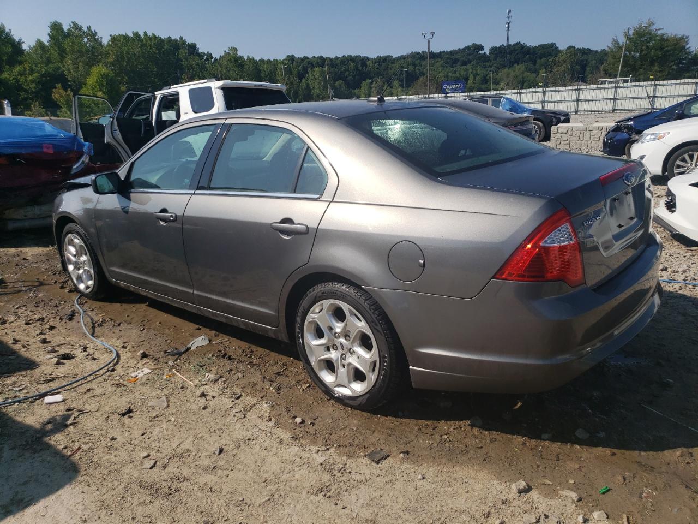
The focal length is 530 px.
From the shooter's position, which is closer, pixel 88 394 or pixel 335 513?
pixel 335 513

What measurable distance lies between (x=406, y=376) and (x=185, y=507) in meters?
1.21

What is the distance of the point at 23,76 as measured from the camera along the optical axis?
71938 millimetres

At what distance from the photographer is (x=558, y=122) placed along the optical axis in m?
19.3

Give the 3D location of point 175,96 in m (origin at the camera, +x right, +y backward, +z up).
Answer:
(-3.04, -9.30, 2.90)

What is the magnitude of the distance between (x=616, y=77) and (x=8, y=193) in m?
68.1

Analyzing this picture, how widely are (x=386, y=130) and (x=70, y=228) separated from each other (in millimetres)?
3404

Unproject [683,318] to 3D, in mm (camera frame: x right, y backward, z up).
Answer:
(2399, -3807, -405)

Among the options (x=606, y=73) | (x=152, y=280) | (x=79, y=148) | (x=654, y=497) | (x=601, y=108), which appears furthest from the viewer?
(x=606, y=73)

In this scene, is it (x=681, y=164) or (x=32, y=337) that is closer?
(x=32, y=337)

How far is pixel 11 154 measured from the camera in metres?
6.68

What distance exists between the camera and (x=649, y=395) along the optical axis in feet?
9.60

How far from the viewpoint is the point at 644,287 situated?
2730 millimetres

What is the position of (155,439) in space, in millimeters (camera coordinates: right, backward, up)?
(-1037, -2842, -949)

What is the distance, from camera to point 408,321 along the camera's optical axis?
8.33 feet

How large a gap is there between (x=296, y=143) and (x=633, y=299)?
6.52 feet

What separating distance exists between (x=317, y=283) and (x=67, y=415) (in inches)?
65.6

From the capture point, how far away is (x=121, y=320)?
454 cm

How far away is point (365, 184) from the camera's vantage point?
107 inches

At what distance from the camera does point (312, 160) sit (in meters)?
3.00

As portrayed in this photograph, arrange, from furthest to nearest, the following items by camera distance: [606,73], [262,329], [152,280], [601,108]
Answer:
[606,73]
[601,108]
[152,280]
[262,329]

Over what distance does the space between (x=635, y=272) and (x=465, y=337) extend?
0.99 meters

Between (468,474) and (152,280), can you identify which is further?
(152,280)
